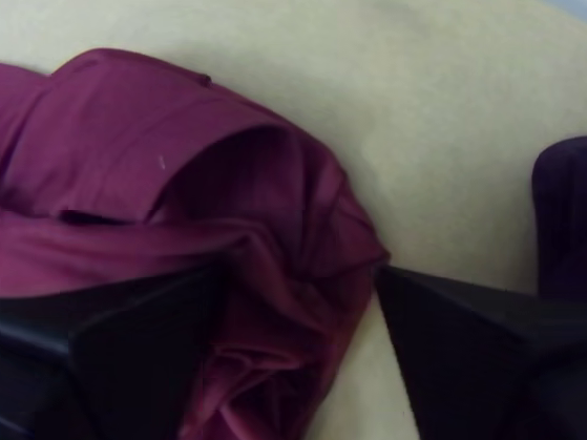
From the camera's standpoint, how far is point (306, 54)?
0.445 feet

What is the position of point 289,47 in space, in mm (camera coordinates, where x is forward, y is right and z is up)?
(137, -2, 71)

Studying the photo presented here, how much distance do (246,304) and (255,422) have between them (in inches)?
1.66

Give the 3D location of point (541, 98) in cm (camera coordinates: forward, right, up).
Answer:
(12.2, 10.7, 5.0)

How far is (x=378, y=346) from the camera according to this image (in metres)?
0.126

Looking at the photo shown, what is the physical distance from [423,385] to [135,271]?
0.082 metres

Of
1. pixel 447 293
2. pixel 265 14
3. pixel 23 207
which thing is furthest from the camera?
pixel 265 14

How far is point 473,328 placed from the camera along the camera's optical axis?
0.055m

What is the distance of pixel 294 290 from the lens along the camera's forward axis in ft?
0.355

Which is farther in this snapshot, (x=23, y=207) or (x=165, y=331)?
(x=23, y=207)

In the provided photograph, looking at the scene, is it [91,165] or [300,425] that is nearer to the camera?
[91,165]

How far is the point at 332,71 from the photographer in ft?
0.439

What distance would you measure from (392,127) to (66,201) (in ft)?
0.388

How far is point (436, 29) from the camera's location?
13.0 cm

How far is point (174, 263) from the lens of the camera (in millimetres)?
97

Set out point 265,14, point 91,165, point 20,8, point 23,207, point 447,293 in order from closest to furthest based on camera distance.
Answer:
point 447,293 → point 91,165 → point 23,207 → point 265,14 → point 20,8

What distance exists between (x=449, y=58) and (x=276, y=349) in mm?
128

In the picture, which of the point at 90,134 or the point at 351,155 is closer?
the point at 90,134

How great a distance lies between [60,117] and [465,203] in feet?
0.494

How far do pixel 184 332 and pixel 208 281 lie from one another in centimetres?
1.5

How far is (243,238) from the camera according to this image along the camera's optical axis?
0.100 metres

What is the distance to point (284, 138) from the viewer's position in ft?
0.333

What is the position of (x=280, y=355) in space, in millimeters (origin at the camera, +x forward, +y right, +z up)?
(106, -4, -42)
